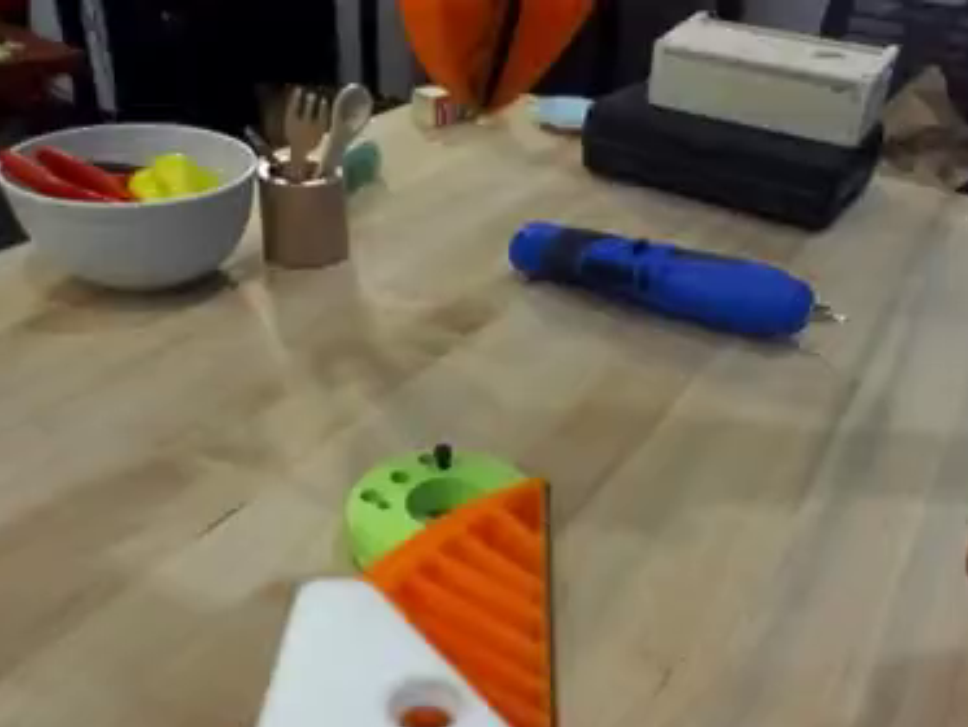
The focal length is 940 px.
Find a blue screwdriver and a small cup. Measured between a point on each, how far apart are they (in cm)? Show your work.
Blue screwdriver: pixel (660, 279), depth ~ 61.0 cm
Small cup: pixel (304, 214), depth ~ 62.8 cm
Difference in the image plane ~ 23.9 cm
Depth difference = 62.8 - 61.0 = 1.8 cm
Distance = sqrt(difference in the image plane**2 + depth difference**2) = sqrt(23.9**2 + 1.8**2) = 24.0 cm
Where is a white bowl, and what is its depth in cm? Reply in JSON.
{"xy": [125, 216], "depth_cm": 53.8}
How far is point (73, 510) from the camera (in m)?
0.43
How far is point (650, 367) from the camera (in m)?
0.58
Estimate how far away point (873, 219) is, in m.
0.82
